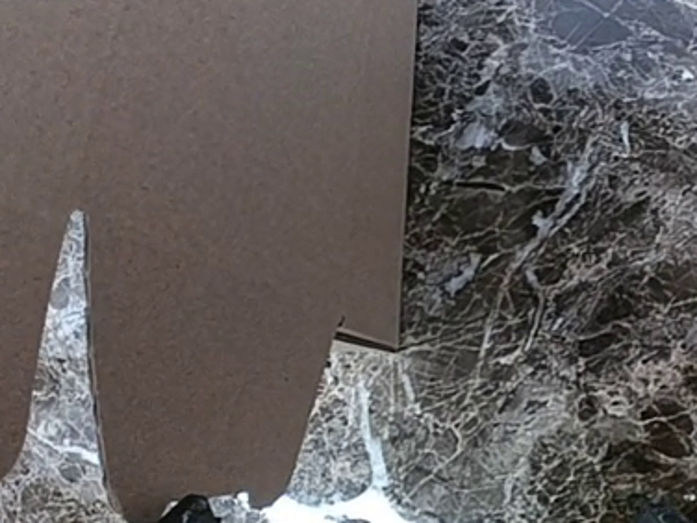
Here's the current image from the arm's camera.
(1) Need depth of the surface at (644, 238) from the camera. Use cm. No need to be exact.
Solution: Somewhere near 18 cm.
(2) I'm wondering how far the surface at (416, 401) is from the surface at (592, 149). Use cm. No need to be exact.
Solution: 10 cm
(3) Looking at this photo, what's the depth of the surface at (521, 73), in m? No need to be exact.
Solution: Its depth is about 0.21 m.
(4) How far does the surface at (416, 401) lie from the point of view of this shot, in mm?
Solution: 204 mm or so.
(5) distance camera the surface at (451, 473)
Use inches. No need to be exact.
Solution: It's about 8 in away.
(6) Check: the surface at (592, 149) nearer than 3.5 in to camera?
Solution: no
